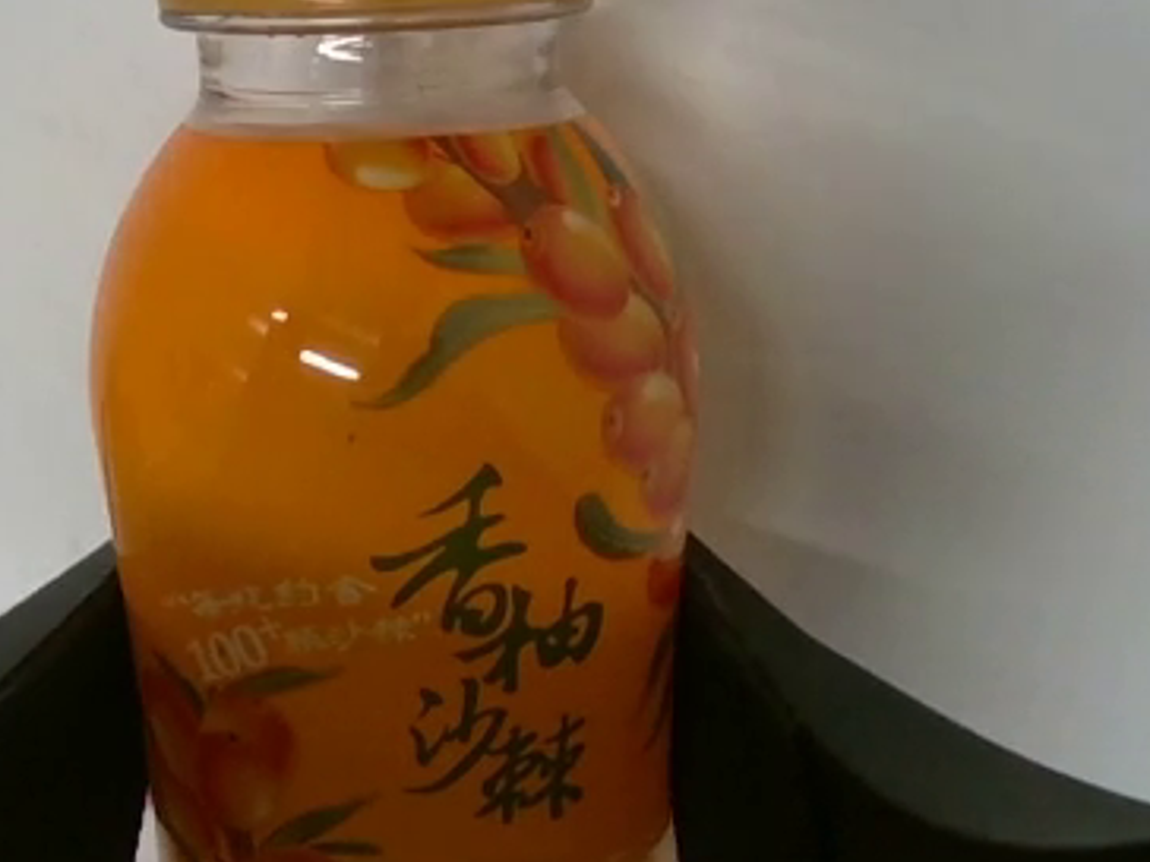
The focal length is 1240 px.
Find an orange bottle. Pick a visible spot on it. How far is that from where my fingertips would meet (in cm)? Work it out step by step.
Where the fingertips would meet: pixel (419, 558), depth ≈ 14.9 cm
Orange bottle: pixel (387, 465), depth ≈ 9.9 cm
Forward = object depth − fingertip depth = 9.9 − 14.9 = -5.0 cm
Right of the fingertips ≈ 0.0 cm
Down from the fingertips ≈ -1.3 cm
Distance = √(forward² + right² + down²) = √((-5.0)² + 0.0² + (-1.3)²) = 5.2 cm
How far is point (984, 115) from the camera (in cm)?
13.3
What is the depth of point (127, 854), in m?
0.098
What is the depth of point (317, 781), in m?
0.109
